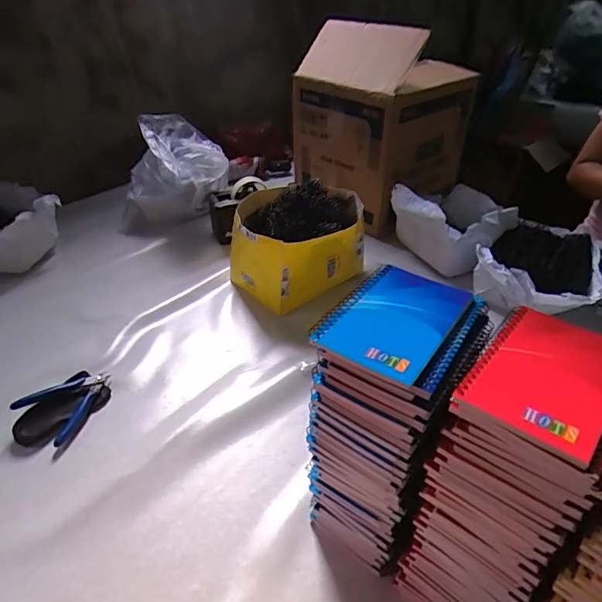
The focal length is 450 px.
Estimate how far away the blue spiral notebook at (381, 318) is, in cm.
36.3
